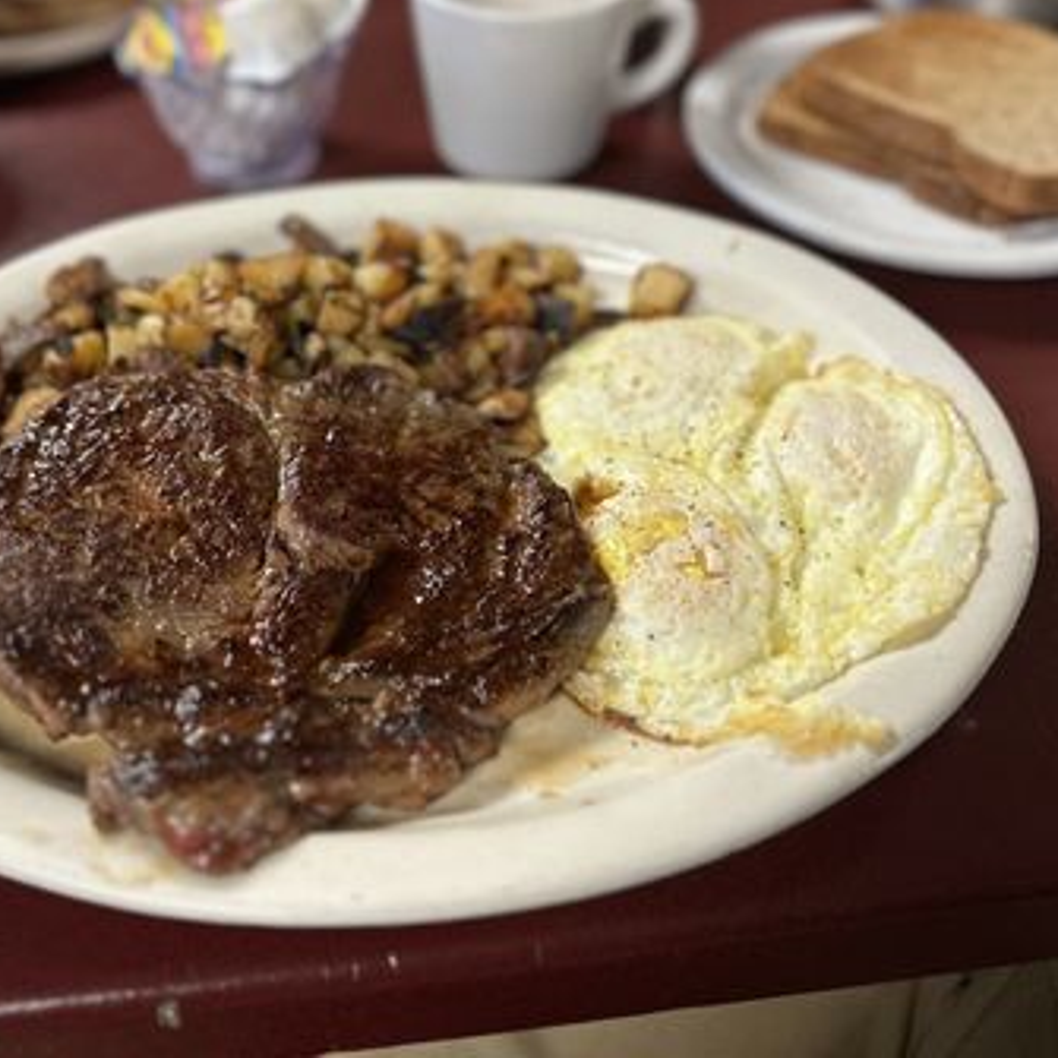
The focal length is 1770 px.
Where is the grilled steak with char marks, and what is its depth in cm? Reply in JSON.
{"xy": [247, 595], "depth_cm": 42.7}
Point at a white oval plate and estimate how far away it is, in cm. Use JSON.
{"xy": [547, 759], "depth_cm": 41.8}
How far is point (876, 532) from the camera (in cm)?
44.7
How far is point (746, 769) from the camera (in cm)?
39.2
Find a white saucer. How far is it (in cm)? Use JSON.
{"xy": [892, 210], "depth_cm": 60.3}
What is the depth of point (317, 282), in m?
0.537
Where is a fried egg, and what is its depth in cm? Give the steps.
Position in the image: (759, 522)
Endpoints: (573, 348), (892, 649)
Span in the image = √((892 − 573)² + (649 − 348)²) = 439 px
Physical span ≈ 11.1 cm
Depth = focal length × physical span ÷ span in the image = 1770 × 11.1 ÷ 439 = 44.8 cm
